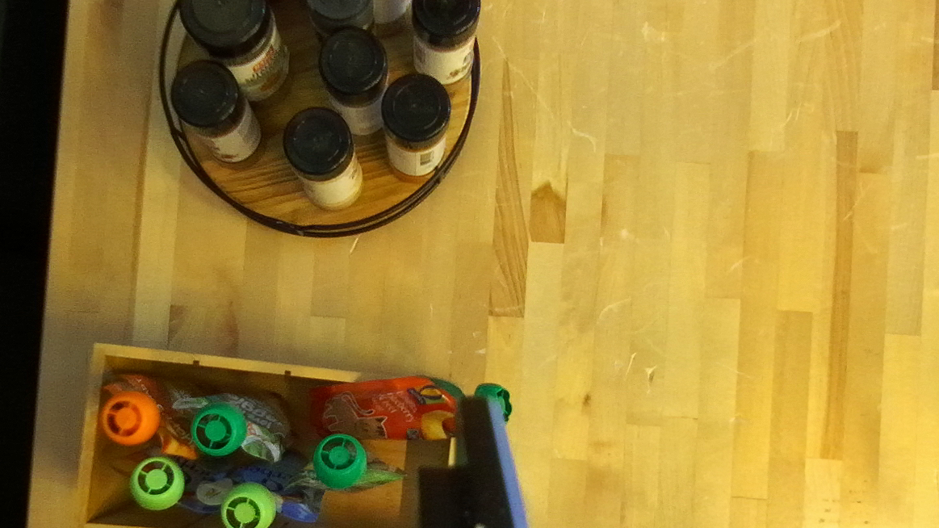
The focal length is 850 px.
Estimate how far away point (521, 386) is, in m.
0.669
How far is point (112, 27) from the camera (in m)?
0.686
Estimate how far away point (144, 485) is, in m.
0.514
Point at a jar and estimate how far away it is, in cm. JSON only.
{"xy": [224, 10], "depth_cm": 52.9}
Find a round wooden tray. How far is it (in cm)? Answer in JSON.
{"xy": [256, 185], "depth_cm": 64.9}
